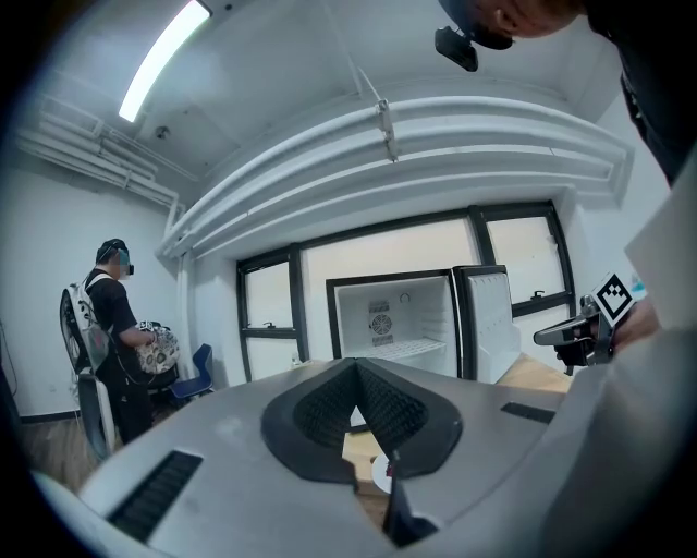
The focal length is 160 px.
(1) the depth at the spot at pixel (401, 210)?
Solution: Approx. 1.19 metres.
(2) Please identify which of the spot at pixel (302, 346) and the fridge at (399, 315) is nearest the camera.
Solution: The fridge at (399, 315).
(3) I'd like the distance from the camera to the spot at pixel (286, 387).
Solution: Approx. 0.07 metres.
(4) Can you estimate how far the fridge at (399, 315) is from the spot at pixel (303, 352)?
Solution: Approx. 1.14 metres.
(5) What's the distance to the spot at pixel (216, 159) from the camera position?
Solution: Approx. 1.57 metres.
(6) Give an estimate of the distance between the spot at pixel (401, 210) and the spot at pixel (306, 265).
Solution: Approx. 1.00 metres.
